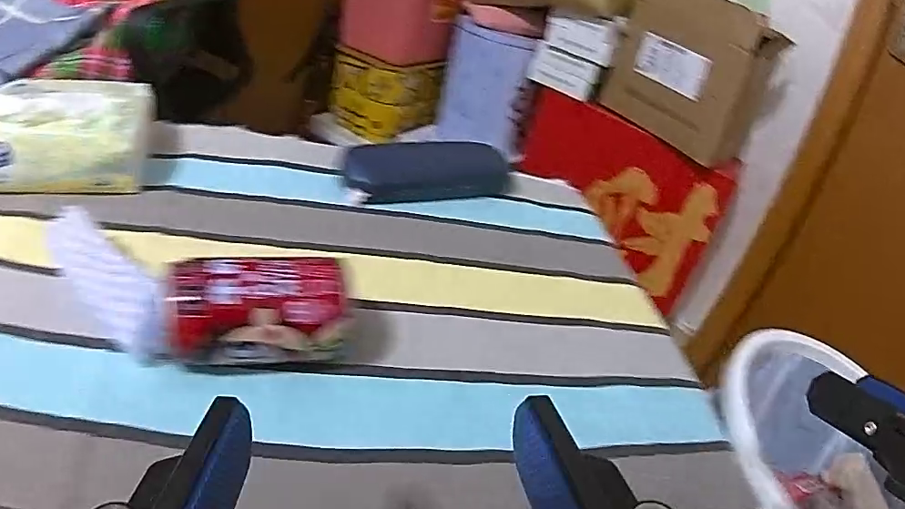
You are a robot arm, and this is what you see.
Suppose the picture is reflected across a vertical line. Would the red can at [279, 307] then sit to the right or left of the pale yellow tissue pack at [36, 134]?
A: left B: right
A
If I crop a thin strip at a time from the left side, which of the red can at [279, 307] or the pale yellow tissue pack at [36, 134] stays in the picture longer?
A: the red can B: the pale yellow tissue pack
A
